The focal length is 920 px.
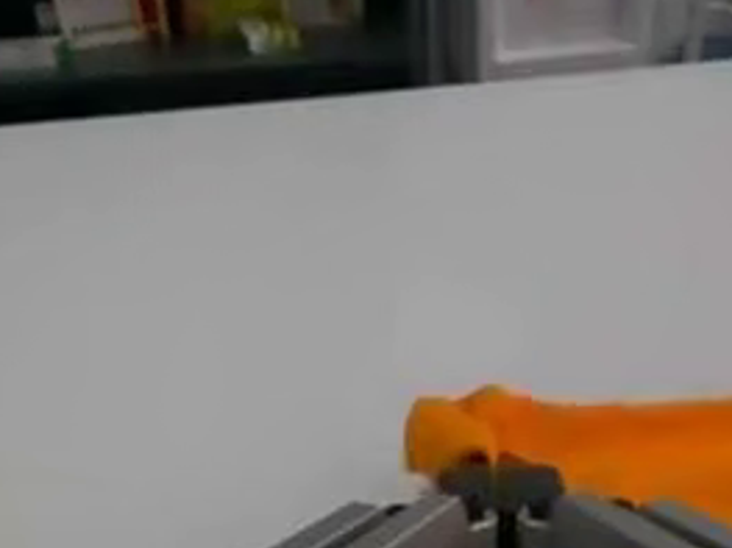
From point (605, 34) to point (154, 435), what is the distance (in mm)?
1339

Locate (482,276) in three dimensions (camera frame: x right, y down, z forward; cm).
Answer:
(4.3, 0.1, 33.0)

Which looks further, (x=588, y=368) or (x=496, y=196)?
(x=496, y=196)

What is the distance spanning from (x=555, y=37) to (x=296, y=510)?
131.7cm

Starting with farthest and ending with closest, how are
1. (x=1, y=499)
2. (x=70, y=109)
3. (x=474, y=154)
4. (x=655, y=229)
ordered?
(x=70, y=109)
(x=474, y=154)
(x=655, y=229)
(x=1, y=499)

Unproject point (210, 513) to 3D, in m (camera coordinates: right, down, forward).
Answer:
(-0.041, 0.063, 0.247)

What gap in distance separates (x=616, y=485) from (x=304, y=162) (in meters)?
0.215

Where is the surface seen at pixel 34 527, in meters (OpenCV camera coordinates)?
(-0.086, 0.066, 0.248)

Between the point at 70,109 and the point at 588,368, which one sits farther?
the point at 70,109

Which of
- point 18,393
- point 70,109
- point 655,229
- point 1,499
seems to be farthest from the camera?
point 70,109

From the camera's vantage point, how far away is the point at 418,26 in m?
1.580

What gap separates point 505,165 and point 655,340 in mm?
132

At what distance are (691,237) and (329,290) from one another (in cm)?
13.9

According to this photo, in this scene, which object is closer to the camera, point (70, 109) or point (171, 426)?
point (171, 426)

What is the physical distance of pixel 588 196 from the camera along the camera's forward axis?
0.373 meters

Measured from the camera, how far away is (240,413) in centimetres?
27.9

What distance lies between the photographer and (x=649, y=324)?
29.9 cm

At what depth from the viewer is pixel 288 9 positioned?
1.588 metres

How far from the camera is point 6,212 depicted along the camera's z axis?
395 millimetres

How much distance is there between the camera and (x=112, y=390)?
11.52 inches

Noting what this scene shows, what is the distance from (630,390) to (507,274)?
74 millimetres

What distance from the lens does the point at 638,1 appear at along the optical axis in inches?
55.85

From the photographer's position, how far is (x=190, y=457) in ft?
0.869
